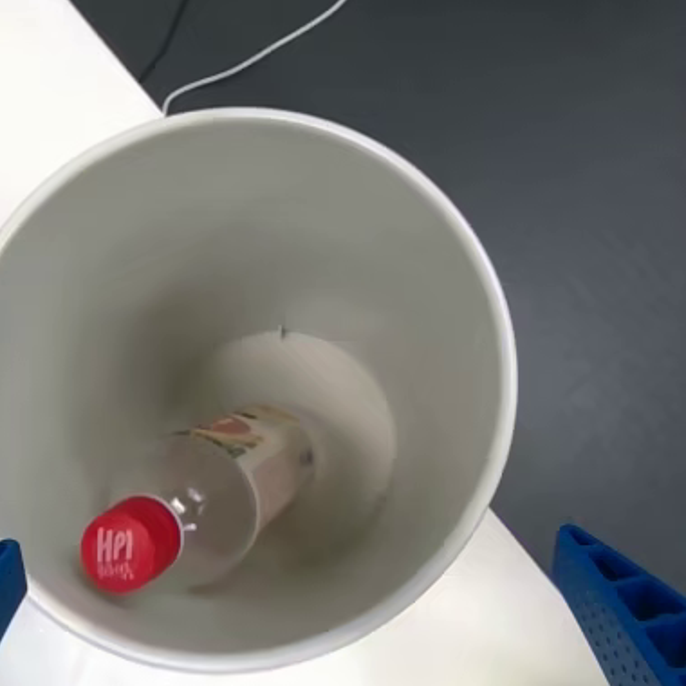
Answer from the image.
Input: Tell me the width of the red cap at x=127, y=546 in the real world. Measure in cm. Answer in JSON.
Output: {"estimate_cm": 3.7}
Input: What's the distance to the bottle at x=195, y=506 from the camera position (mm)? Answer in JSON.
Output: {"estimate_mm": 288}
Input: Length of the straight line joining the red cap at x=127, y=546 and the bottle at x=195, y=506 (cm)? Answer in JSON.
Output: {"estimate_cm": 3.9}
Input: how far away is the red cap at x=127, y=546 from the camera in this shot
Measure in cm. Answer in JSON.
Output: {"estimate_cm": 25.5}
